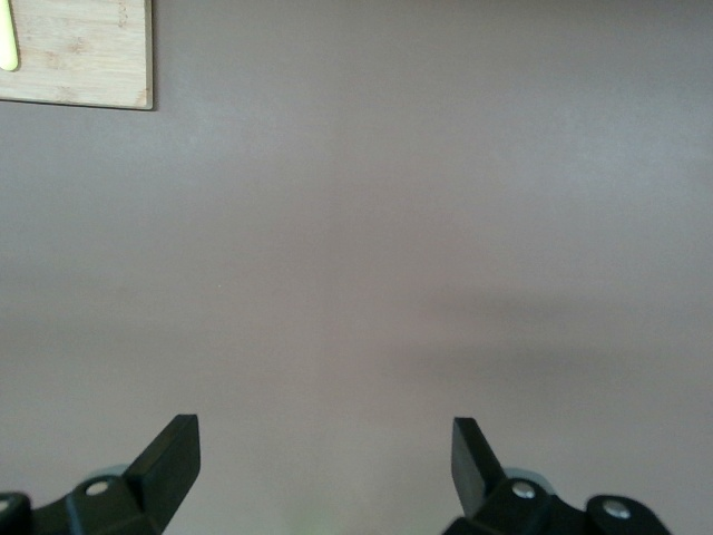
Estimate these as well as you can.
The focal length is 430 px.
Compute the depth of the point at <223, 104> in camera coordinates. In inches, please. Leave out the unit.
21.0
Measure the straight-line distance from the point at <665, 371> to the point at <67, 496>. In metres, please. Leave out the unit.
0.716
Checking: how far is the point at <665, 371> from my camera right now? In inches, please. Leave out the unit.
23.9
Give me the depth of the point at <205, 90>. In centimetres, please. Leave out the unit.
53.0
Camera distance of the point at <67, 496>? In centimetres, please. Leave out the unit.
11.2
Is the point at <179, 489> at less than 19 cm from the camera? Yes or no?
yes
